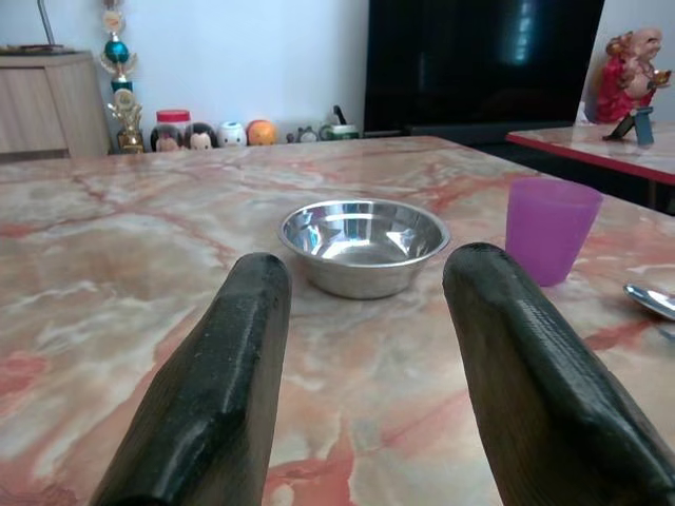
- camera to the spot at <123, 82> distance pls
(in millimeters) Roughly is fine.
- 1282 mm
- camera to the spot at <314, 244> distance pls
(in millimeters) Roughly is fine.
- 386 mm
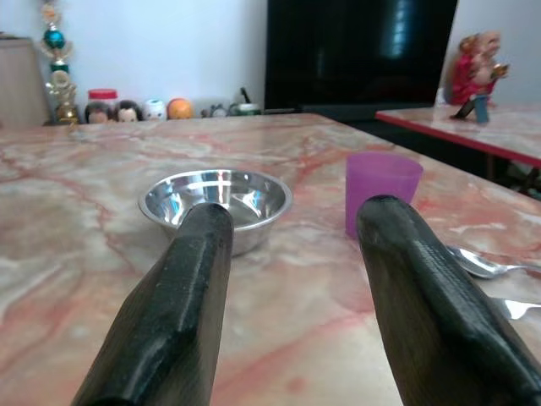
- camera to the spot at <404, 165> distance pls
(in millimeters) Roughly is fine.
- 347 mm
- camera to the spot at <386, 324> distance pls
(in millimeters) Roughly is fine.
- 83 mm
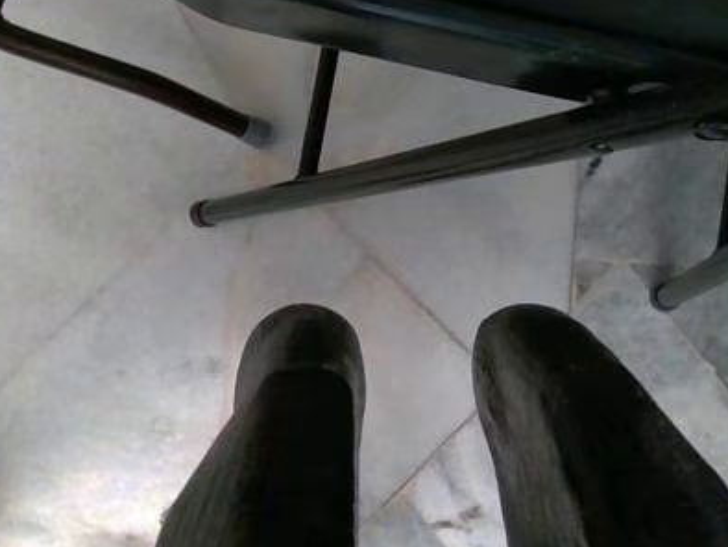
- camera to the spot at <50, 61> distance pls
(in millimeters) Roughly is fine.
- 552 mm
- camera to the spot at <438, 15> distance pls
(in millimeters) Roughly is fine.
- 268 mm
